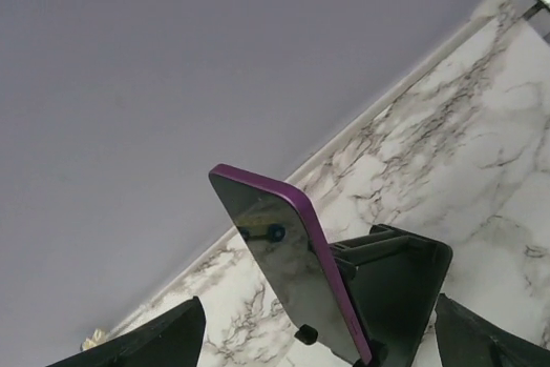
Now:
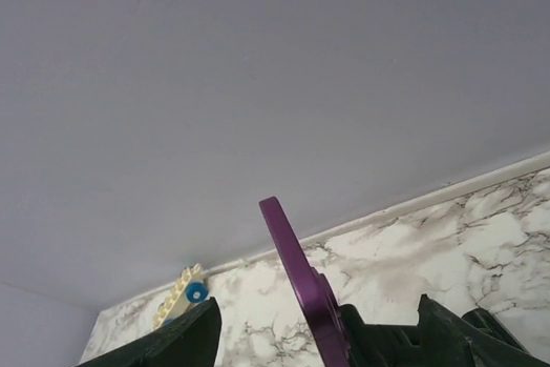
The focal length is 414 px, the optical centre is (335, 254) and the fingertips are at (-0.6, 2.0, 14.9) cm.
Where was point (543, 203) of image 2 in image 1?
[386, 137]
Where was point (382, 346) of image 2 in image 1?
[335, 252]
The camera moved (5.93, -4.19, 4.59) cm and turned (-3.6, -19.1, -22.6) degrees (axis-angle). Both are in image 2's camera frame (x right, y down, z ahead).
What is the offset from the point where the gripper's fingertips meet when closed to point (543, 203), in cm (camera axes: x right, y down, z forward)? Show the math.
Match in image 1: (386, 137)
Lens distortion: small
Without the rotation = (386, 137) rotated by (3.6, 19.1, 22.6) degrees = (592, 155)
Shift in x = 592 - 543 = 49 px
Pixels from centre = 592 - 335 = 257 px
Depth = (focal length · move right - pixels from centre · move ahead) / shift = (414 · 5.93 - 257 · 4.59) / 49 = (2455.02 - 1179.63) / 49 = 1275.39 / 49 = 26.0 cm
Right of the camera = (x - centre x) · depth / focal length = (543 - 335) · 26.0 / 414 = 13.1 cm
Down from the camera = (y - centre y) · depth / focal length = (203 - 254) · 26.0 / 414 = -3.2 cm
Offset = (right, down, depth) - fingertips = (13.1, -3.2, 26.0) - (-0.6, 2.0, 14.9) = (13.7, -5.2, 11.1) cm
Between the fingers? no
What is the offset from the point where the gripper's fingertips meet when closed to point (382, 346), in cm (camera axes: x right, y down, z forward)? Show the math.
Match in image 1: (335, 252)
Lens distortion: small
Without the rotation = (335, 252) rotated by (3.6, 19.1, 22.6) degrees = (481, 254)
Shift in x = 481 - 382 = 99 px
Pixels from centre = 481 - 335 = 146 px
Depth = (focal length · move right - pixels from centre · move ahead) / shift = (414 · 5.93 - 146 · 4.59) / 99 = (2455.02 - 670.14) / 99 = 1784.88 / 99 = 18.0 cm
Right of the camera = (x - centre x) · depth / focal length = (382 - 335) · 18.0 / 414 = 2.0 cm
Down from the camera = (y - centre y) · depth / focal length = (346 - 254) · 18.0 / 414 = 4.0 cm
Offset = (right, down, depth) - fingertips = (2.0, 4.0, 18.0) - (-0.6, 2.0, 14.9) = (2.6, 2.0, 3.1) cm
Between the fingers? no
